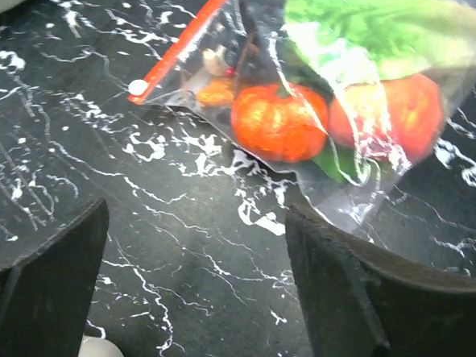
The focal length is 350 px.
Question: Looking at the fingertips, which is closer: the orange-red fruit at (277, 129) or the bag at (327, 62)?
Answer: The orange-red fruit.

